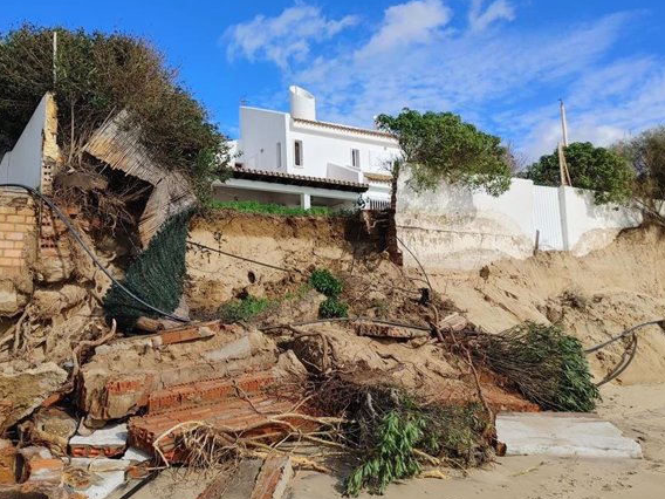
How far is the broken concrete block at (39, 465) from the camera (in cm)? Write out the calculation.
Edge pixels: (23, 466), (65, 466)
Actual size ~ 30.6 cm
Size in the image = 65 - 23 = 42 px
Focal length ~ 580 px
Distance from the camera = focal length * actual size / size in the image = 580 * 30.6 / 42 = 422.6 cm
